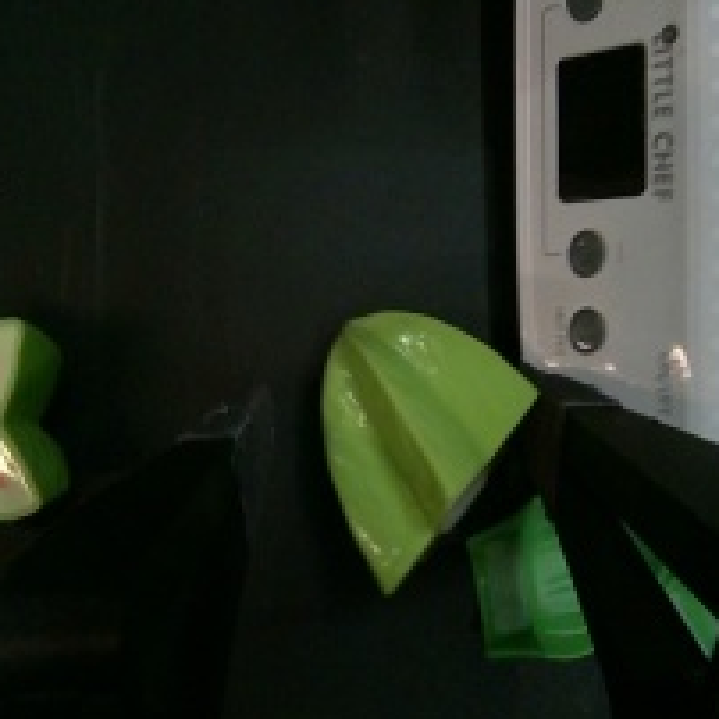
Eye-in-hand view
- Distance of the tabletop seen at (229,137) relative to the spot at pixel (161,154)?
- Roughly 0.02 metres
- Quick check: how far is the spot at pixel (23,229) from the spot at pixel (418,325)?
- Roughly 0.11 metres
- How far are the spot at pixel (322,638) and the spot at pixel (87,23) from each other?
- Roughly 0.15 metres
- Does the tabletop seen at (229,137) lie beyond 0.2 metres of the camera? Yes or no?
- No
